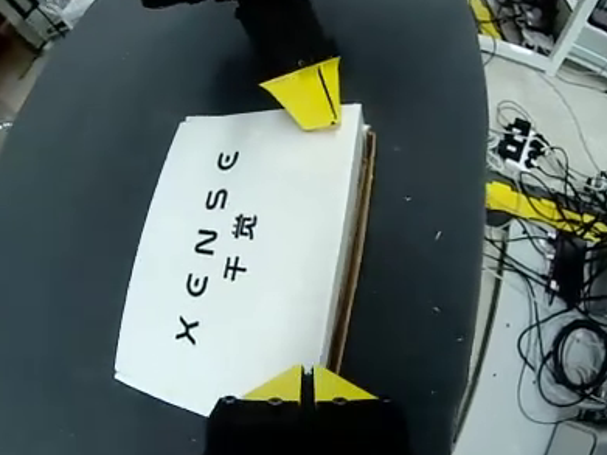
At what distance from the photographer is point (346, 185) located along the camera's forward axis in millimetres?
171

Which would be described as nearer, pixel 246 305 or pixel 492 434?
pixel 246 305

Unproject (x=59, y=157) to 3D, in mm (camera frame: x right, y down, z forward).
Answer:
(-293, -89, 309)

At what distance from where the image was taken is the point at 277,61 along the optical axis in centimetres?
14.1

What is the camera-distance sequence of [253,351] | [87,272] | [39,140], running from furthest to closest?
[39,140] > [87,272] > [253,351]

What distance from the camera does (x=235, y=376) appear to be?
15.7cm

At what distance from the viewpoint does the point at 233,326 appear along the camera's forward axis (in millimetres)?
166

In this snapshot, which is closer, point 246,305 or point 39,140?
point 246,305

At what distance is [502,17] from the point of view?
3.778 ft

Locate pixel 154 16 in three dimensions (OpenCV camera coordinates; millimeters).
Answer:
(-212, -305, 362)

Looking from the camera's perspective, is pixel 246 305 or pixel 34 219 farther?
pixel 34 219

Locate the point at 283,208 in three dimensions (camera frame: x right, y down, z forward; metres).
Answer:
(-0.011, -0.010, 0.178)

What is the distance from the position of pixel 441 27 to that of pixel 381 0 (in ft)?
0.245

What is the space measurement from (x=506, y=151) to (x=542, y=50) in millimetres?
699

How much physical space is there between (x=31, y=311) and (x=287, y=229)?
0.308 m

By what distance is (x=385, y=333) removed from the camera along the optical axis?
0.199 m

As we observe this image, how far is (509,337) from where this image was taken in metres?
0.750

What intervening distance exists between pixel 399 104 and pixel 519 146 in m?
1.012

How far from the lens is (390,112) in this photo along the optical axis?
24.7 centimetres

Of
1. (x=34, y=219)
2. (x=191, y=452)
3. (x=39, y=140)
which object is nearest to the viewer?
(x=191, y=452)

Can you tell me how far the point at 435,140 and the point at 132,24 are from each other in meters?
0.447

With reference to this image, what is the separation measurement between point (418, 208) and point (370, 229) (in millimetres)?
38

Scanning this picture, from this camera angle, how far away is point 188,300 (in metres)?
0.180
